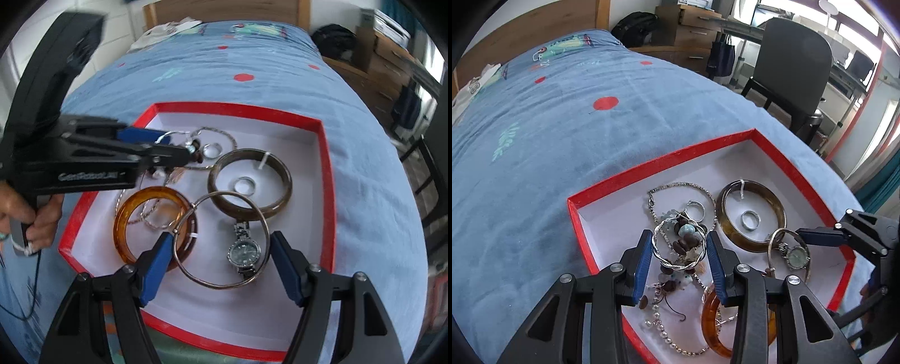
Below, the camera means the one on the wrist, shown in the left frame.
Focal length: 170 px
Depth check: which is nearer the camera, the spot at (358, 108) or the spot at (187, 261)?
the spot at (187, 261)

Estimate how far the silver wristwatch seen at (242, 252) lies from the shallow cardboard tray seen at (326, 179) in the physical scene. Use inches.
3.3 inches

depth of the shallow cardboard tray seen at (326, 179)
Use inches.
4.5 inches

From this vantage point, how far off is the spot at (199, 259) in inches?
4.8 inches

how far apart the spot at (336, 272) and the spot at (321, 60)
Use inches.
34.2 inches

Depth to the silver wristwatch seen at (242, 252), please. Use inches.
4.5 inches

